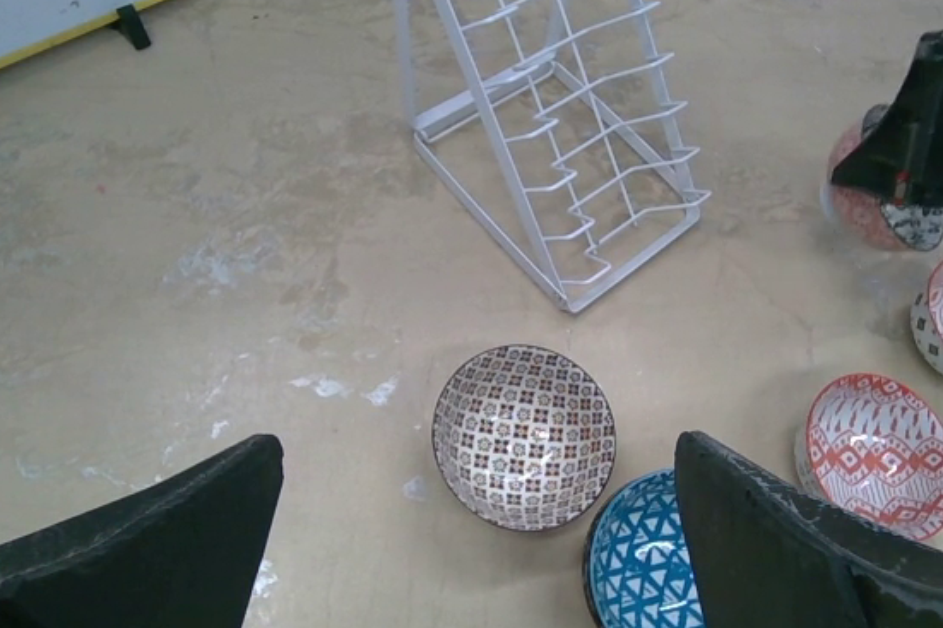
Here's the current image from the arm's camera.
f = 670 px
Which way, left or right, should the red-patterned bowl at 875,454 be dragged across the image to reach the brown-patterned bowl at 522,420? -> left
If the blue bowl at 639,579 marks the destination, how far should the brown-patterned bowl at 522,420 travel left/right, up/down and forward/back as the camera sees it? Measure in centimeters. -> 7.3 right, 9.6 down and 4.0 back
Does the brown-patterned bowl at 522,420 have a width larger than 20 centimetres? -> No.
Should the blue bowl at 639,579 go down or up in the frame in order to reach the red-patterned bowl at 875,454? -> up
